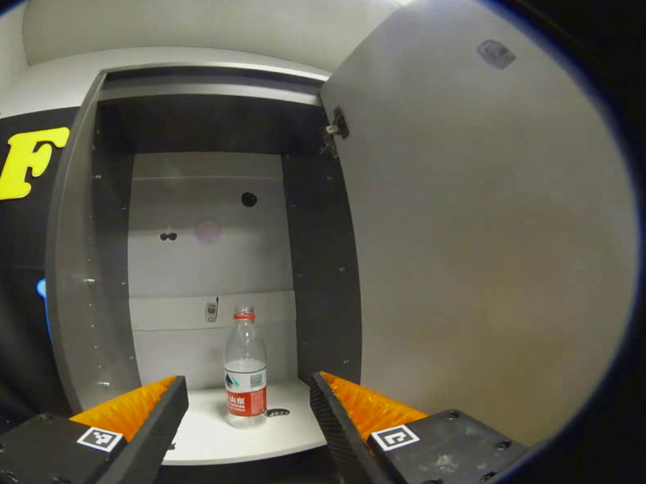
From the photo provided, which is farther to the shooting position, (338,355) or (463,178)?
(338,355)

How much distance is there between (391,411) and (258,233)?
1.576 feet

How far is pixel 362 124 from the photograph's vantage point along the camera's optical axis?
1.004 ft

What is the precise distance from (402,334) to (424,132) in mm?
229

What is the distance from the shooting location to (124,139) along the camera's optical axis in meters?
0.353

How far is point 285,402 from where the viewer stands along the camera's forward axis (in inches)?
15.08

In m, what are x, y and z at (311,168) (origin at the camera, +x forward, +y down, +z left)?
(0.450, -0.148, 0.015)

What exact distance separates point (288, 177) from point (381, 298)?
1.223 feet

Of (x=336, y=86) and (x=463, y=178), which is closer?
(x=463, y=178)

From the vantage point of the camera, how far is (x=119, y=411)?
65 millimetres

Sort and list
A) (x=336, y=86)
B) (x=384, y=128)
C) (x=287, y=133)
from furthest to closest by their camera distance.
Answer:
(x=287, y=133) → (x=336, y=86) → (x=384, y=128)

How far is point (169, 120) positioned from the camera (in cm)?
33.5

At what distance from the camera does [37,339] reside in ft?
1.015

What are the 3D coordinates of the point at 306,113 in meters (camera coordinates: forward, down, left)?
(0.398, -0.246, 0.013)

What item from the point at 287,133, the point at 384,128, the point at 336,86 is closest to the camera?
the point at 384,128

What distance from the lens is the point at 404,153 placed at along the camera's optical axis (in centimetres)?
25.4

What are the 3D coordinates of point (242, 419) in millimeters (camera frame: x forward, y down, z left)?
(292, 300, 96)

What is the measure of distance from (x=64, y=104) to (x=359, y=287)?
1169 mm

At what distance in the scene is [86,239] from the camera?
22.0cm

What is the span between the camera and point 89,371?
0.166m

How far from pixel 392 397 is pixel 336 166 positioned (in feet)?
1.154

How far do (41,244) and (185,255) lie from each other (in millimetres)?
465

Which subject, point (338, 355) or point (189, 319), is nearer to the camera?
point (338, 355)
